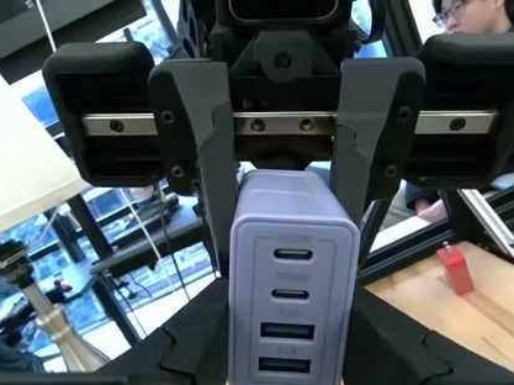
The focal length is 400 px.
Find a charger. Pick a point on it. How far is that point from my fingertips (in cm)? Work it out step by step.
Where the fingertips would meet: at (279, 296), depth ≈ 11.0 cm
Charger: at (295, 233), depth ≈ 8.5 cm
Ahead = object depth - fingertip depth = 8.5 - 11.0 = -2.5 cm
Right of the fingertips ≈ 0.1 cm
Down from the fingertips ≈ -1.7 cm
Distance = sqrt(ahead^2 + right^2 + down^2) = sqrt((-2.5)^2 + 0.1^2 + (-1.7)^2) = 3.0 cm
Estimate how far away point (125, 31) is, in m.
3.175
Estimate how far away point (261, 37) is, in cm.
16.2
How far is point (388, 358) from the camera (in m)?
0.071
